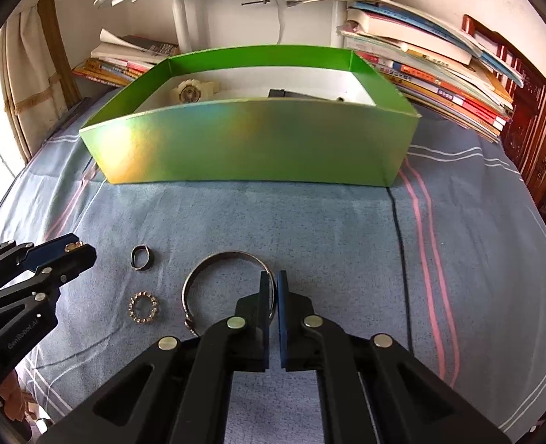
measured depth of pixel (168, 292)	13.1 cm
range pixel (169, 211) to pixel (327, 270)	12.9 cm
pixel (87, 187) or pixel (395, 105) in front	pixel (395, 105)
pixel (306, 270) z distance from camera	13.9 cm
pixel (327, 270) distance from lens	13.8 cm
